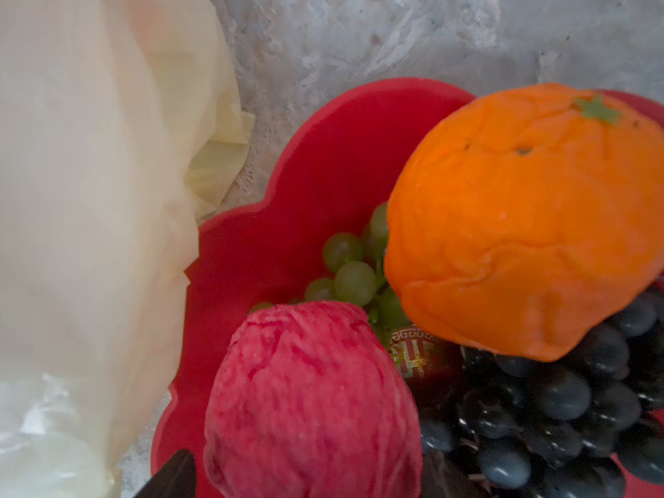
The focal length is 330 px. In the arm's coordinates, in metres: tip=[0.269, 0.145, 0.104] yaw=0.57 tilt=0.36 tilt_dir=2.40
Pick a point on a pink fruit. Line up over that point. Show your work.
Pink fruit: at (314, 422)
Where the gripper would land: (305, 460)
Error right in the picture ≈ 0.003 m
Error up in the picture ≈ 0.015 m
Picture right, in the arm's axes = (cos(yaw), sin(yaw)) = (cos(0.57), sin(0.57)) = (0.842, 0.540)
Picture up, in the arm's axes = (-sin(yaw), cos(yaw)) = (-0.540, 0.842)
Move = error right * picture right + error up * picture up = 0.003 * (0.842, 0.540) + 0.015 * (-0.540, 0.842) = (-0.006, 0.014) m
Target = tip + move = (0.269, 0.145) + (-0.006, 0.014) = (0.263, 0.159) m
Length of the move = sqrt((-0.006)^2 + 0.014^2) = 0.015 m
Lined up to begin with (within 0.02 m)? 0.015 < 0.02, so yes
